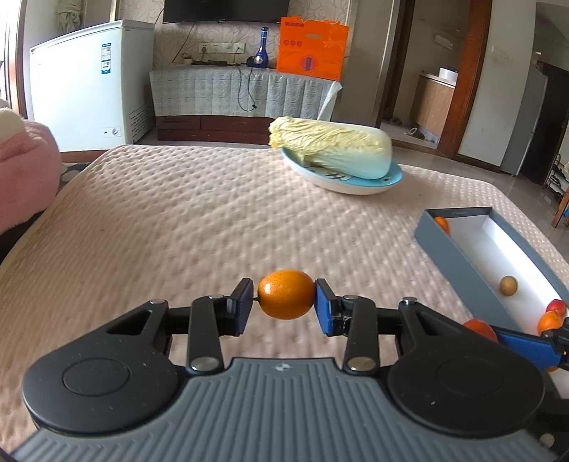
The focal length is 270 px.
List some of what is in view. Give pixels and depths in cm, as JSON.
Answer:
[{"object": "box", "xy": [458, 248], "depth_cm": 23.5}, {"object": "table", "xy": [213, 220], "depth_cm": 28.8}]

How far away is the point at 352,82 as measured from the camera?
1806 millimetres

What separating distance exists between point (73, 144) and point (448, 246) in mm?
1996

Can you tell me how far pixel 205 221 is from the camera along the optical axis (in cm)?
28.4

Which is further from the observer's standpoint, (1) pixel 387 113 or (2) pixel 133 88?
(1) pixel 387 113

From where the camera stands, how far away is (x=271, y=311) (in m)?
0.133

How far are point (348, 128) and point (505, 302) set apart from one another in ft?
1.079

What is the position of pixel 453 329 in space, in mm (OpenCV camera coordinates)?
(54, 34, 67)

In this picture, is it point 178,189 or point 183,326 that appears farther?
point 178,189

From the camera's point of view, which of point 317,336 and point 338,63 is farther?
point 338,63

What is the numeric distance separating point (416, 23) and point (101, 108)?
348.9cm

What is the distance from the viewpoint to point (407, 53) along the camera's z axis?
259.6 cm

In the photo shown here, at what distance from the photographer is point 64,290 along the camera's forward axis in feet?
0.572

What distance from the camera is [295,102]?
1.541 metres

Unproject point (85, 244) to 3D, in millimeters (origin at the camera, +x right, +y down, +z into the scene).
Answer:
(-210, 23, 224)

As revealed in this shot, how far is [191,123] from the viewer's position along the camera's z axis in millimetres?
1578

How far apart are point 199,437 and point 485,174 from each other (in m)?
3.149

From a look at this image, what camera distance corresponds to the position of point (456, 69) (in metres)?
2.607
